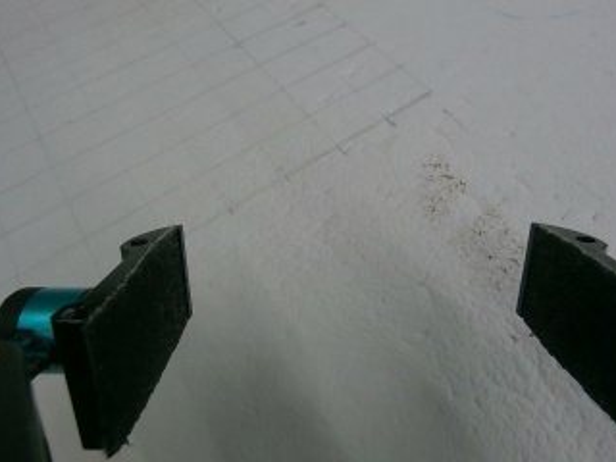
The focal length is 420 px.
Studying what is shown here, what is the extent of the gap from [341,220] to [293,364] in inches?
2.00

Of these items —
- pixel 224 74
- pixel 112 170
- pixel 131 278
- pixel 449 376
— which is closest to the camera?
pixel 131 278

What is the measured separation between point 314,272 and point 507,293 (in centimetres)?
6.0

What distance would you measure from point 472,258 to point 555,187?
0.141 feet

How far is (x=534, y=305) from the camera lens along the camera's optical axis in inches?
3.67

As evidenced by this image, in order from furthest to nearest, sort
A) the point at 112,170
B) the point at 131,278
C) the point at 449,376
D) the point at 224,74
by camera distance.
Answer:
the point at 224,74 > the point at 112,170 > the point at 449,376 > the point at 131,278

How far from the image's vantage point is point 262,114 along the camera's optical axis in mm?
172

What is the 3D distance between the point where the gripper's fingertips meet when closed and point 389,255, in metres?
0.03

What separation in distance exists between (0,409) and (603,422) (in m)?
0.13

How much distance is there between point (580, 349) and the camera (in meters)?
0.08

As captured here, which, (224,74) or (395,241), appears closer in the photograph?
(395,241)

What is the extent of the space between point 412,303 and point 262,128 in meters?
0.09

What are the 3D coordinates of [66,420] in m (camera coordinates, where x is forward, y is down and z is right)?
(0.113, 0.052, -0.066)

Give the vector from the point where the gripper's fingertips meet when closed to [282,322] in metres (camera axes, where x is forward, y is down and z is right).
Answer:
(0.015, 0.021, -0.017)

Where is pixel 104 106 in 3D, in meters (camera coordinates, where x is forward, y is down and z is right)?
(0.180, -0.054, -0.088)

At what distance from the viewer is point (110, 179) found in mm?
160

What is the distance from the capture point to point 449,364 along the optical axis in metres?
0.12

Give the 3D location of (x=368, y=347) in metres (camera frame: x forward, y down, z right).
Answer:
(0.122, 0.034, 0.018)

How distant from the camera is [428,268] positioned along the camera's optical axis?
0.13 metres

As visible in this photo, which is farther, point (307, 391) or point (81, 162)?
point (81, 162)

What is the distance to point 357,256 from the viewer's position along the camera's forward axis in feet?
0.45

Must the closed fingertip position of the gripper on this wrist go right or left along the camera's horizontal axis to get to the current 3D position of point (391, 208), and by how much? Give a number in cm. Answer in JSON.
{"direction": "right", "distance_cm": 2.0}

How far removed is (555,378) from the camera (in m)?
0.11

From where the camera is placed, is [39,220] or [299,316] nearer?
[299,316]

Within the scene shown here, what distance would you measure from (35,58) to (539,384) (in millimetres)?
248

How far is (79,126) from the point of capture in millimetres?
176

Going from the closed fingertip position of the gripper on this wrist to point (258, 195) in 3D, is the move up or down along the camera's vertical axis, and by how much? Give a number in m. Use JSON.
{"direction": "up", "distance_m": 0.019}
